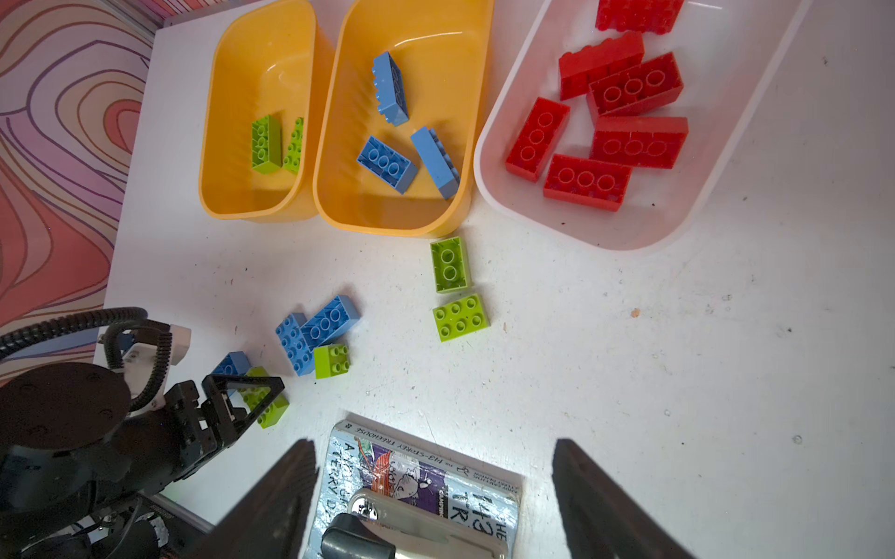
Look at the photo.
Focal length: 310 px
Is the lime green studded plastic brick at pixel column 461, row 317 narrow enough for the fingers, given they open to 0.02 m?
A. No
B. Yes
A. No
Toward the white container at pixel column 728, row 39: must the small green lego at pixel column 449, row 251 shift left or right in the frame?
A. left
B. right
B. right
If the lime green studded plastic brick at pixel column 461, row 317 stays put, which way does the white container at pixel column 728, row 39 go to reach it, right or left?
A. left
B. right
A. left
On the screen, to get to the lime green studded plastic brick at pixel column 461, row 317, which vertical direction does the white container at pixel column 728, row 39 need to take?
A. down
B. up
A. down
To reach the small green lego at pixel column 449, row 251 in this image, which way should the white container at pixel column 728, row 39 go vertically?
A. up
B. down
B. down
